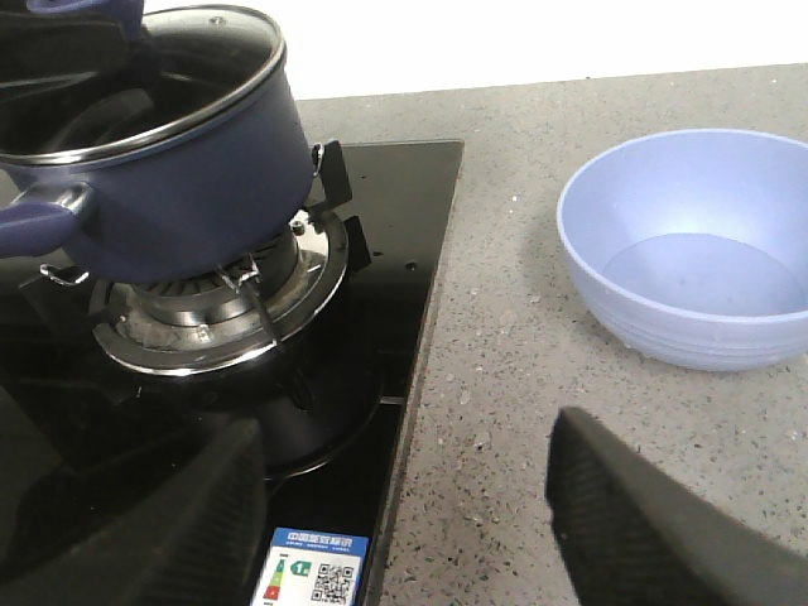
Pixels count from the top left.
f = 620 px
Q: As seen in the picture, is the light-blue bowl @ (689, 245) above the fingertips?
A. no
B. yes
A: B
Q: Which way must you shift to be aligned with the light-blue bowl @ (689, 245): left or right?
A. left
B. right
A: B
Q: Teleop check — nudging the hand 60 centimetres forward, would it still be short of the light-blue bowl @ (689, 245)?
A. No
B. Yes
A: A
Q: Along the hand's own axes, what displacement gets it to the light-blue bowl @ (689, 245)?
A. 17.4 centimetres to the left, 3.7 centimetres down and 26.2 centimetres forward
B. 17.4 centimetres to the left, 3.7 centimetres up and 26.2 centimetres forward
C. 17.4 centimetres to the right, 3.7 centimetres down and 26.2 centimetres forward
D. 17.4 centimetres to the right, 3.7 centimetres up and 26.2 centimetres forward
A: C
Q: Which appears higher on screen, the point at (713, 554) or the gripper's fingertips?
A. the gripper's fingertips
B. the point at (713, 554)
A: A
